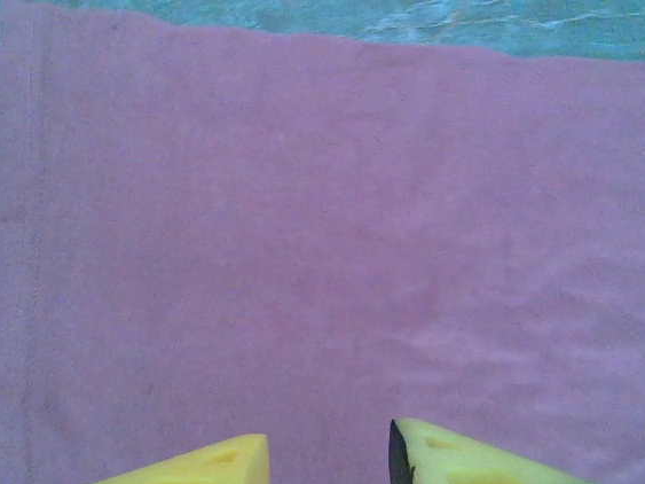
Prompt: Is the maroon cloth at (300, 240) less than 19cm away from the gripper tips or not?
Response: yep

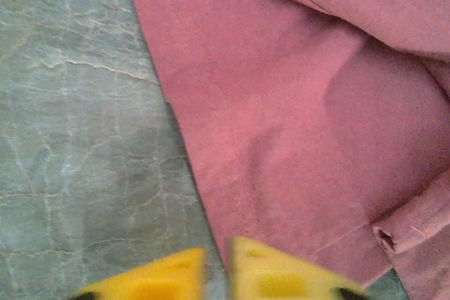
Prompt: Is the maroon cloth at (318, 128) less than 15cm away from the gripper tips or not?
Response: yep

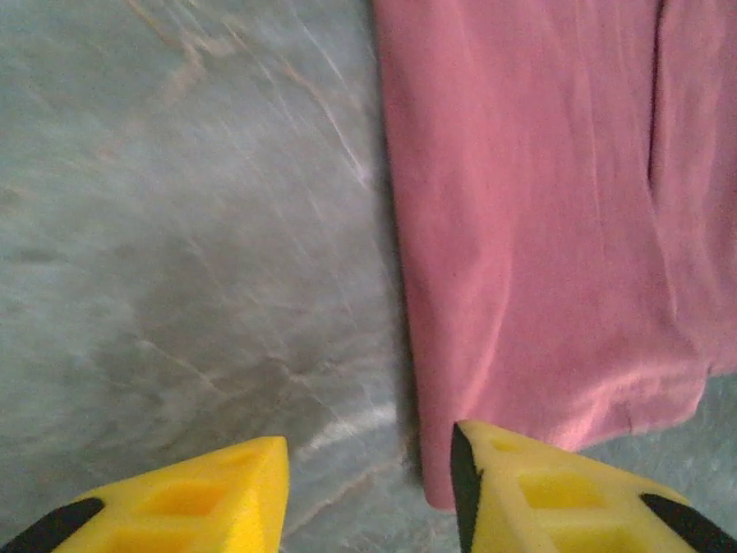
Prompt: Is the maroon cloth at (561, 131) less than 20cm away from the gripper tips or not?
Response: yep

